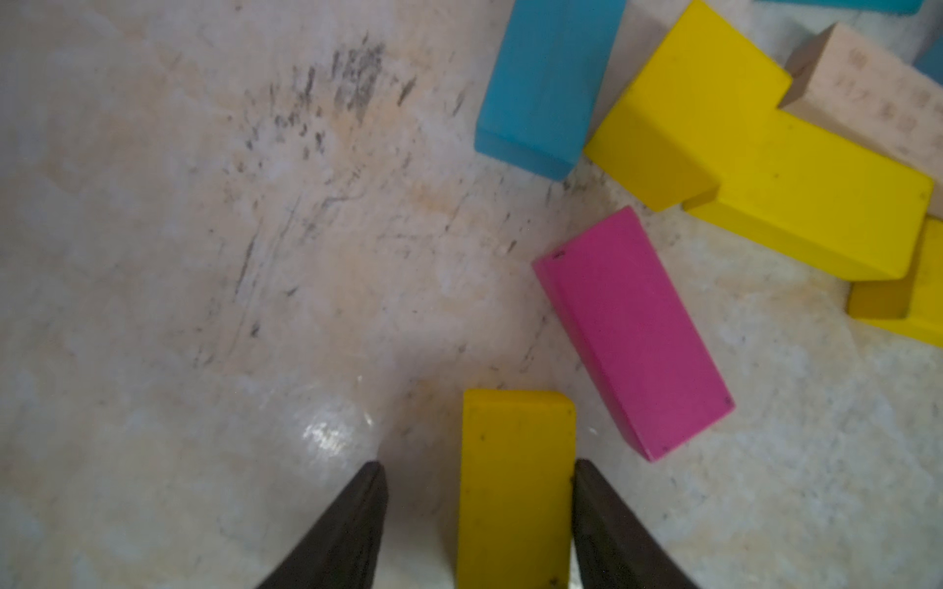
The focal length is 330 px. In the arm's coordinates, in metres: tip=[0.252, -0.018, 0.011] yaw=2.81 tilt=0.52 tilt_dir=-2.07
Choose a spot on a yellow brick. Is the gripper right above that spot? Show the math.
Yellow brick: pixel (514, 439)
Where the gripper would land: (477, 478)
Gap right in the picture ~ 0.009 m
Gap up in the picture ~ 0.015 m
Picture right, in the arm's axes = (cos(yaw), sin(yaw)) = (cos(2.81), sin(2.81)) = (-0.946, 0.326)
Picture up, in the arm's axes = (-sin(yaw), cos(yaw)) = (-0.326, -0.946)
Move = gap right * picture right + gap up * picture up = 0.009 * (-0.946, 0.326) + 0.015 * (-0.326, -0.946) = (-0.013, -0.011) m
Goal = tip + move = (0.252, -0.018) + (-0.013, -0.011) = (0.239, -0.029) m
Length of the move = sqrt((-0.013)**2 + (-0.011)**2) = 0.017 m
Lined up (within 0.02 m)? 0.017 < 0.02, so yes
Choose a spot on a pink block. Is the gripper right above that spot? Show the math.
Pink block: pixel (632, 332)
Where the gripper would land: (477, 478)
Gap right in the picture ~ 0.040 m
Gap up in the picture ~ 0.040 m
Picture right, in the arm's axes = (cos(yaw), sin(yaw)) = (cos(2.81), sin(2.81)) = (-0.946, 0.326)
Picture up, in the arm's axes = (-sin(yaw), cos(yaw)) = (-0.326, -0.946)
Move = gap right * picture right + gap up * picture up = 0.040 * (-0.946, 0.326) + 0.040 * (-0.326, -0.946) = (-0.051, -0.025) m
Goal = tip + move = (0.252, -0.018) + (-0.051, -0.025) = (0.201, -0.043) m
Length of the move = sqrt((-0.051)**2 + (-0.025)**2) = 0.057 m
Lined up (within 0.02 m)? 0.057 >= 0.02, so no
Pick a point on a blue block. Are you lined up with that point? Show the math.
Blue block: pixel (546, 82)
Where the gripper would land: (477, 478)
Gap right in the picture ~ 0.018 m
Gap up in the picture ~ 0.102 m
Picture right, in the arm's axes = (cos(yaw), sin(yaw)) = (cos(2.81), sin(2.81)) = (-0.946, 0.326)
Picture up, in the arm's axes = (-sin(yaw), cos(yaw)) = (-0.326, -0.946)
Move = gap right * picture right + gap up * picture up = 0.018 * (-0.946, 0.326) + 0.102 * (-0.326, -0.946) = (-0.050, -0.091) m
Goal = tip + move = (0.252, -0.018) + (-0.050, -0.091) = (0.202, -0.109) m
Length of the move = sqrt((-0.050)**2 + (-0.091)**2) = 0.104 m
Lined up (within 0.02 m)? 0.104 >= 0.02, so no
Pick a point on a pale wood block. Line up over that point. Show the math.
Pale wood block: pixel (868, 95)
Where the gripper would land: (477, 478)
Gap right in the picture ~ 0.112 m
Gap up in the picture ~ 0.102 m
Picture right, in the arm's axes = (cos(yaw), sin(yaw)) = (cos(2.81), sin(2.81)) = (-0.946, 0.326)
Picture up, in the arm's axes = (-sin(yaw), cos(yaw)) = (-0.326, -0.946)
Move = gap right * picture right + gap up * picture up = 0.112 * (-0.946, 0.326) + 0.102 * (-0.326, -0.946) = (-0.139, -0.060) m
Goal = tip + move = (0.252, -0.018) + (-0.139, -0.060) = (0.113, -0.078) m
Length of the move = sqrt((-0.139)**2 + (-0.060)**2) = 0.151 m
Lined up to begin with (within 0.02 m)? 0.151 >= 0.02, so no
